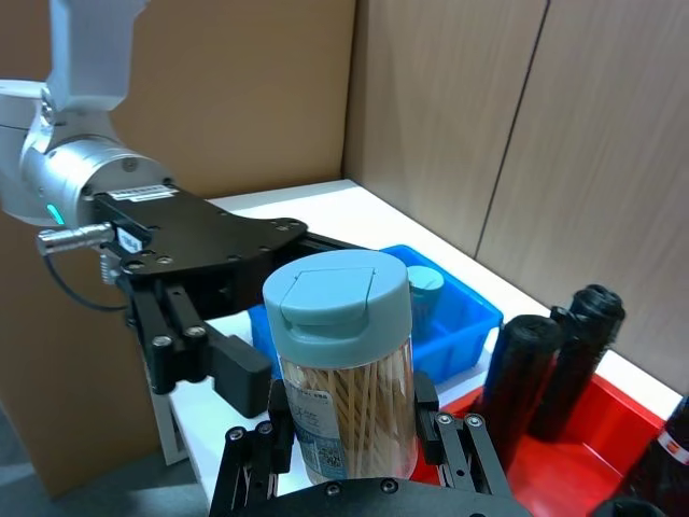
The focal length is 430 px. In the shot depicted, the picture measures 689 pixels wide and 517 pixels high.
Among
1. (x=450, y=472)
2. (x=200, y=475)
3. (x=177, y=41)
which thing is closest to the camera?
(x=450, y=472)

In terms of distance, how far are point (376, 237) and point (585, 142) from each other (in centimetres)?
34.1

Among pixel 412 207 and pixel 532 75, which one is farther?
pixel 412 207

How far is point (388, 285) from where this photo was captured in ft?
0.410

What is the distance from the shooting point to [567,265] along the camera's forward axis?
1.839 ft

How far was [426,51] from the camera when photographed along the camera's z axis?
26.30 inches

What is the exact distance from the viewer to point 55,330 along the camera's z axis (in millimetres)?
727

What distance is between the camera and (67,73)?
0.207 metres

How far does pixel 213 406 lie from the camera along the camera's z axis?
16.07 inches

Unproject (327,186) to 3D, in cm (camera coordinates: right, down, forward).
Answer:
(-3.1, -15.1, 89.0)

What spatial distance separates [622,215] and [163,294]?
522 mm

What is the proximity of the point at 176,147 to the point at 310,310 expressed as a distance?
68.9 cm

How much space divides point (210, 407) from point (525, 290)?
465 mm

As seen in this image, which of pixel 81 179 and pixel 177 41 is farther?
pixel 177 41

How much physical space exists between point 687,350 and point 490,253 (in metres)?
0.271

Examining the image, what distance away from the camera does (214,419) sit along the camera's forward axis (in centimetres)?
39.6

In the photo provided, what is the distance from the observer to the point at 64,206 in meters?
0.216

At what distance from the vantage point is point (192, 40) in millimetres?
647

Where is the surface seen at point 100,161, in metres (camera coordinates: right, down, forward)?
(-0.123, -0.050, 0.213)

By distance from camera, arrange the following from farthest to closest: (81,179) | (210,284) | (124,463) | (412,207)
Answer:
(124,463) > (412,207) > (81,179) > (210,284)

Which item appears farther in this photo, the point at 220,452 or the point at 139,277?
the point at 220,452

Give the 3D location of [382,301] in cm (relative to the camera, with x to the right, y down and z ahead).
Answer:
(1.1, 1.2, 12.1)

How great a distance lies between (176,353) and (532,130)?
563 millimetres
